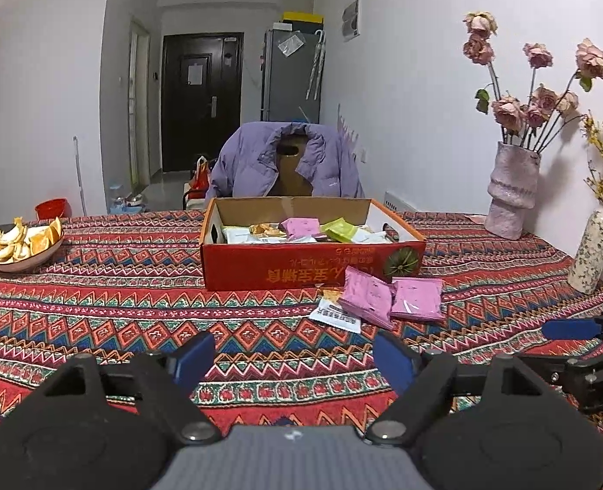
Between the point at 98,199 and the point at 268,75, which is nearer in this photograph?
the point at 98,199

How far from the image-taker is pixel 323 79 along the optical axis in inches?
110.75

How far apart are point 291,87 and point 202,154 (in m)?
2.196

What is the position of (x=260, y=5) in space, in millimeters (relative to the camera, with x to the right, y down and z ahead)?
(-560, -3448, 3706)

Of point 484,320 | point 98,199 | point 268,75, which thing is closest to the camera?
point 484,320

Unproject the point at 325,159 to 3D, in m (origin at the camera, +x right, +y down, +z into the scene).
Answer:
(0.097, -0.350, 1.301)

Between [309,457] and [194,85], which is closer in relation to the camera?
[309,457]

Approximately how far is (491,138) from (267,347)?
0.988 m

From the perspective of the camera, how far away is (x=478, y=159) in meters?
0.983

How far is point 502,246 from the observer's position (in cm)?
66.4

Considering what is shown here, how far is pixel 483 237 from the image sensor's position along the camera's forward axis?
0.699 metres

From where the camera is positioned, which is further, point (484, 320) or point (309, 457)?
point (484, 320)

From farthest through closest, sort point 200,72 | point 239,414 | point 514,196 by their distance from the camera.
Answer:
point 200,72
point 514,196
point 239,414

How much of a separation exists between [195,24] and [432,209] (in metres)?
4.335

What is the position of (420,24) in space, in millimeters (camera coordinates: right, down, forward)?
(555, -1029, 1181)

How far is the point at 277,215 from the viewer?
635 mm

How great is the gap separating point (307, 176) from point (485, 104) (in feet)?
2.630

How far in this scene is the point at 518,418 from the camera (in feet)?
0.172

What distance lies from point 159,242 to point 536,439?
60.7 centimetres

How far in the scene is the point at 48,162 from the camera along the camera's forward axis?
2170 millimetres

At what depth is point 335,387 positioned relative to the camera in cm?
29.1

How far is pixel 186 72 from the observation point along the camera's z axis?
3990 mm

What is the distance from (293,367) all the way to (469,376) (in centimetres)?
25.0
